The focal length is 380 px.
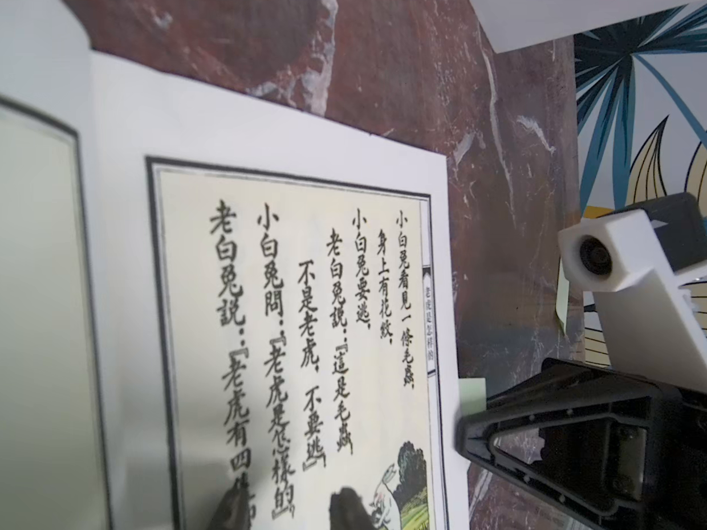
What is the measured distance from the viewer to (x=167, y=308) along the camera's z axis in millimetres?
77

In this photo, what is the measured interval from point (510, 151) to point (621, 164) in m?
0.351

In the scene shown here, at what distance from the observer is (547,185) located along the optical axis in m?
0.386

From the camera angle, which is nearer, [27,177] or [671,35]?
[27,177]

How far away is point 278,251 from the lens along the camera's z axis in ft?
0.343

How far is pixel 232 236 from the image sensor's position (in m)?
0.093

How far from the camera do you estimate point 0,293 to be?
0.051m

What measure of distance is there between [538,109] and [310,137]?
306 millimetres

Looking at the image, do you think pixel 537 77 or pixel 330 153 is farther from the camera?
pixel 537 77

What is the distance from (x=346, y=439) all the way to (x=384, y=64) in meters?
0.134

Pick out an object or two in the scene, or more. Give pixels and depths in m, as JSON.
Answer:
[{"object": "pale green sticky note", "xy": [471, 394], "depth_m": 0.206}]

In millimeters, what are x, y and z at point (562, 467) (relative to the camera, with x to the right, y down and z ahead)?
(102, 95, 208)

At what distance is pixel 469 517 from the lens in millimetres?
205

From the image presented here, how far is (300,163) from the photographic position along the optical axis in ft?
0.381

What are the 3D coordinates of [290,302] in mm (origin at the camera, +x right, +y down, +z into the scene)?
(-18, 10, 107)

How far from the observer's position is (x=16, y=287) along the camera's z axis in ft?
0.174

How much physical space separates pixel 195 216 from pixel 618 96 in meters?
0.613

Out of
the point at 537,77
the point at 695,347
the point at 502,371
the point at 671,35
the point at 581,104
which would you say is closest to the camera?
the point at 695,347
